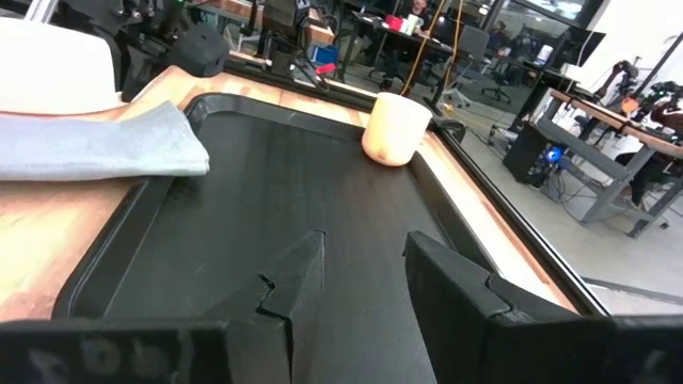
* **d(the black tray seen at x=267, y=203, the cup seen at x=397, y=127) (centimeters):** 24
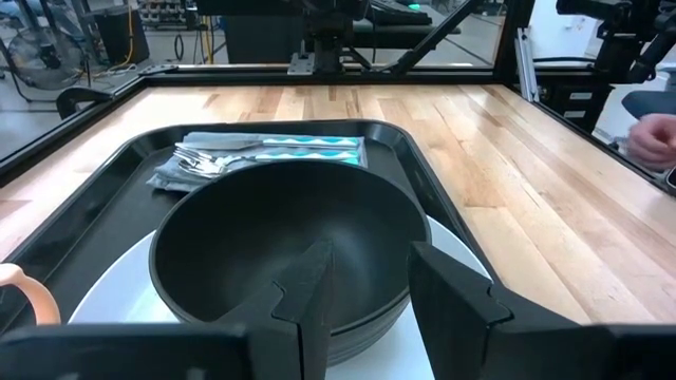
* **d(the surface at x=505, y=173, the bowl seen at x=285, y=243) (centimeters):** 28
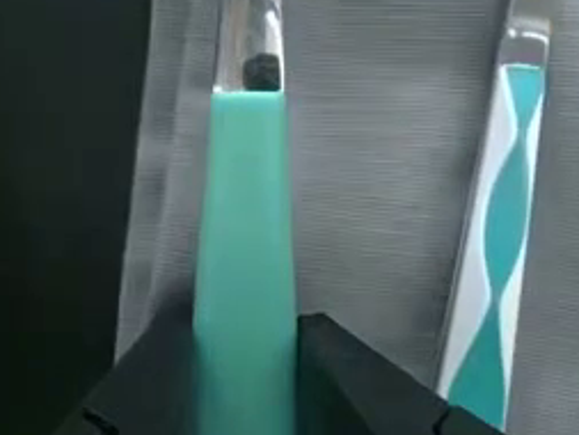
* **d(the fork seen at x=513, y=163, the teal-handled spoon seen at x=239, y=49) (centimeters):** 5
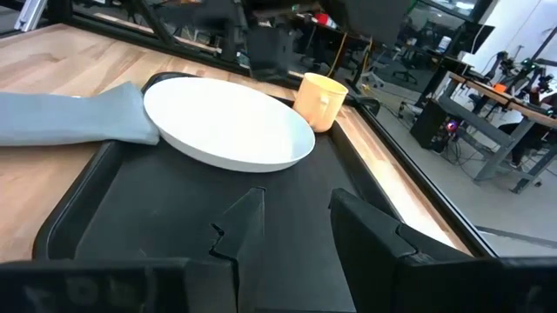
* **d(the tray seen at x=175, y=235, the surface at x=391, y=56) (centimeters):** 451
